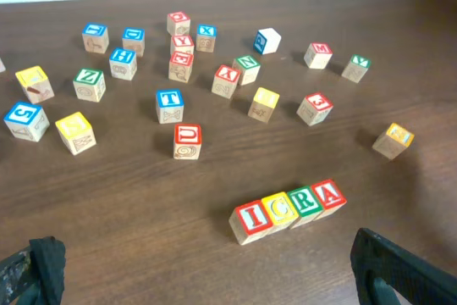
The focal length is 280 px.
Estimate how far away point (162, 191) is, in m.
0.307
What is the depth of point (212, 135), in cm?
36.4
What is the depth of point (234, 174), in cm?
33.3
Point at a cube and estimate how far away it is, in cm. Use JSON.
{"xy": [75, 130], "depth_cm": 30.5}
